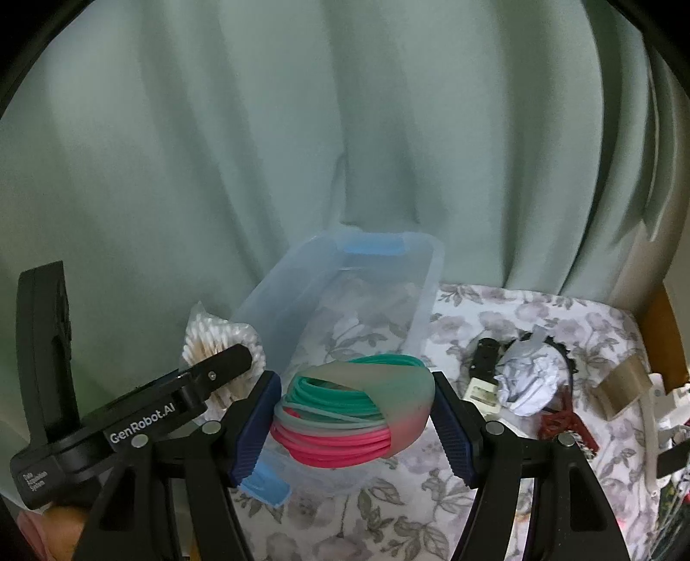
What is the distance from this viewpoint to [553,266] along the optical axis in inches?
13.00

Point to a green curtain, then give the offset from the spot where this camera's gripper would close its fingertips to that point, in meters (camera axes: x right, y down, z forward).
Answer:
[345,130], offset (-0.006, -0.291, 0.200)

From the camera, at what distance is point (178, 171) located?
0.27 meters

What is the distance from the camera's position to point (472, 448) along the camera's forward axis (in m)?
0.06

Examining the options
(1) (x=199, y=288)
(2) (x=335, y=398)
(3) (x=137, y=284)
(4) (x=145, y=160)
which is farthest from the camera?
(1) (x=199, y=288)

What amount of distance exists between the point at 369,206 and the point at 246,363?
0.33 meters

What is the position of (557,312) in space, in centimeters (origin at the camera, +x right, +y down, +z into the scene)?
(36.9, 1.5, 36.3)

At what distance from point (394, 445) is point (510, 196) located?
0.39m

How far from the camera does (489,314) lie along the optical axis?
1.326ft

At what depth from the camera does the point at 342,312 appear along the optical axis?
19.17 inches

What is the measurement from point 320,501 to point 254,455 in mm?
266

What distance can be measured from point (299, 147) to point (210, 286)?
0.808 ft

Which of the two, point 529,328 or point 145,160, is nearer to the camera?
point 145,160

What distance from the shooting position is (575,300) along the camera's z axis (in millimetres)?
358

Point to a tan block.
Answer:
[623,384]

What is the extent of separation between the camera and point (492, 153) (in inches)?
11.07

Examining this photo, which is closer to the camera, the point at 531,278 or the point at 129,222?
the point at 129,222

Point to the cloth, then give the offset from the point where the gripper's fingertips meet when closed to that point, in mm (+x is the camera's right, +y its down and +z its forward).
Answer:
[496, 311], offset (251, -24, 275)

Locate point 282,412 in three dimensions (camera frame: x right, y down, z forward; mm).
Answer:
(-25, 41, 92)

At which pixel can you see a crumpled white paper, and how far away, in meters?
[531,380], 0.248 meters

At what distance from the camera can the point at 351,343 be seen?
435mm
